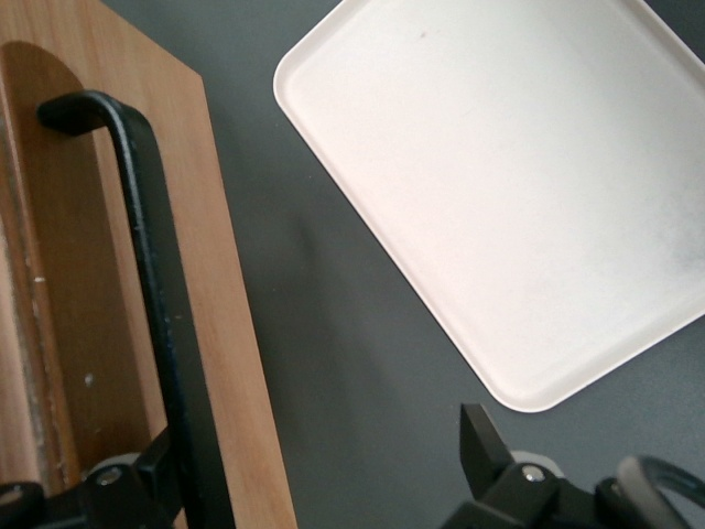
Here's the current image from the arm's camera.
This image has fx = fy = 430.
Q1. How far away does the point at (595, 293) sit from the point where this was shot?
A1. 337mm

Q2. What's the camera depth reading for the point at (193, 447)?
A2. 116mm

Q3. How far away does the point at (568, 121) sit from the point where this was shot?
A3. 340mm

